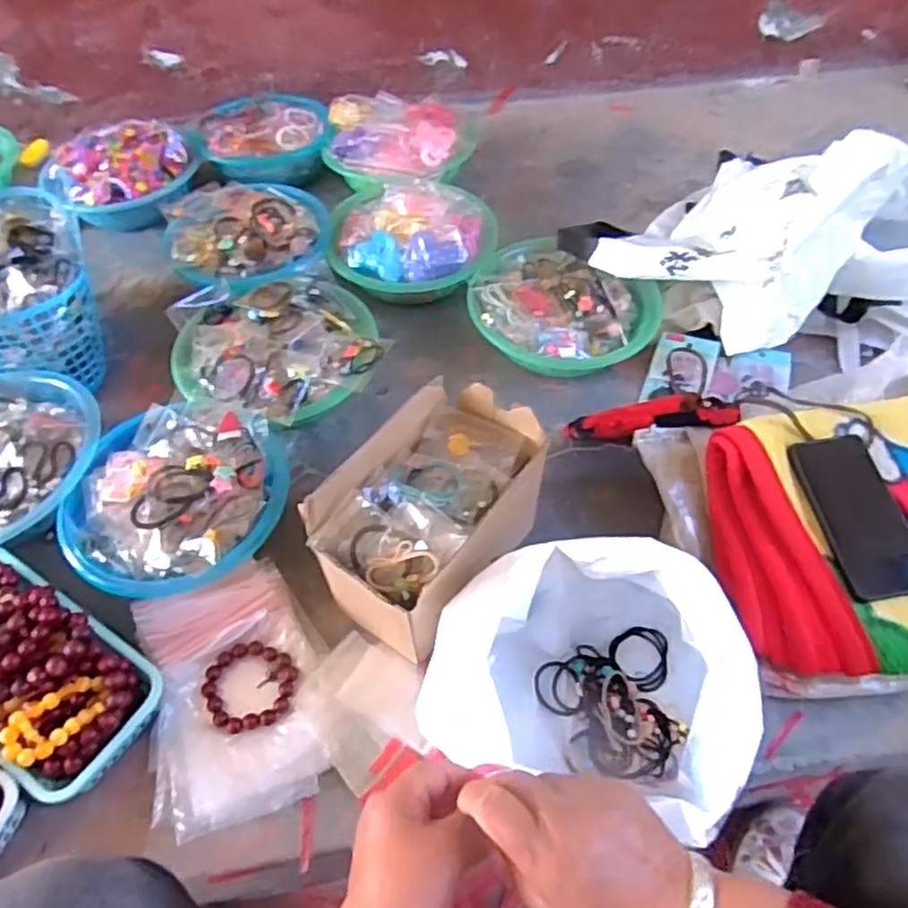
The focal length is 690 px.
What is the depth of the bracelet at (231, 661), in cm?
64.6
